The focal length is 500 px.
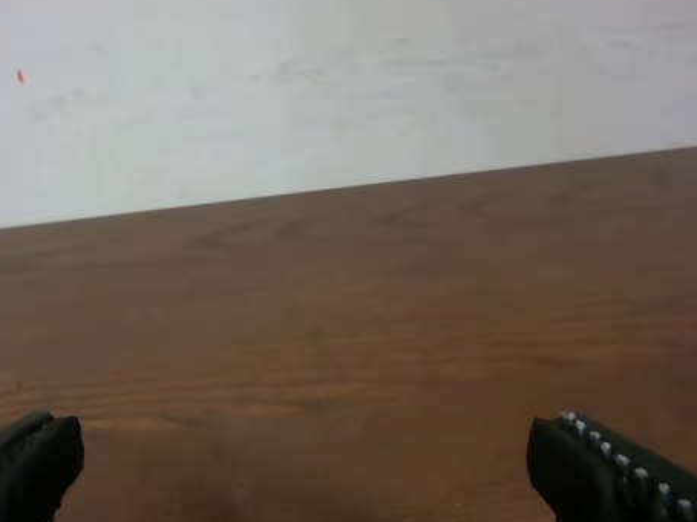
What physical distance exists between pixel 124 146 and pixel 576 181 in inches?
21.14

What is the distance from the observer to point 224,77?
0.537m

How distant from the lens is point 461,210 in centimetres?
56.5

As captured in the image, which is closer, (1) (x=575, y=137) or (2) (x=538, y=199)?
(2) (x=538, y=199)

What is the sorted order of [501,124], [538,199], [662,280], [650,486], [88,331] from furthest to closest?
[501,124] → [538,199] → [662,280] → [88,331] → [650,486]

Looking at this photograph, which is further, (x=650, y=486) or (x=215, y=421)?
(x=215, y=421)

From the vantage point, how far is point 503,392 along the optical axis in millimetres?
333

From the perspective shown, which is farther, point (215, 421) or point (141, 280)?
point (141, 280)

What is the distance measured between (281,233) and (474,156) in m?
0.280

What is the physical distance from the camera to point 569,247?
0.493 meters

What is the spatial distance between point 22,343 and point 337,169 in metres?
0.388

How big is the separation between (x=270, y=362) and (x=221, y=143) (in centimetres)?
31.2

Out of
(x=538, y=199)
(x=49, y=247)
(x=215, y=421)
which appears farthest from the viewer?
(x=538, y=199)

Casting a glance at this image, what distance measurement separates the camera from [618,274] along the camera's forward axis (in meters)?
0.449

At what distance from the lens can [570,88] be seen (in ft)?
2.077

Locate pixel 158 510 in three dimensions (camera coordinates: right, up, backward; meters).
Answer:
(-0.103, -0.135, -0.260)

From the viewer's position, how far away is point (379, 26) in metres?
0.549

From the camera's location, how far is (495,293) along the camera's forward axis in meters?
0.429

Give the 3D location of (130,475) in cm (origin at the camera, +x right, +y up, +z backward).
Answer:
(-12.7, -12.5, -27.8)

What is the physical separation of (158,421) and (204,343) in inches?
3.10

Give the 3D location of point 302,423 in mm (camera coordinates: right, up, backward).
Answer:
(-29, -102, -311)

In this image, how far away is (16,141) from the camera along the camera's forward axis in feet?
1.705

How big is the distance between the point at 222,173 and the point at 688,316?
1.557 ft
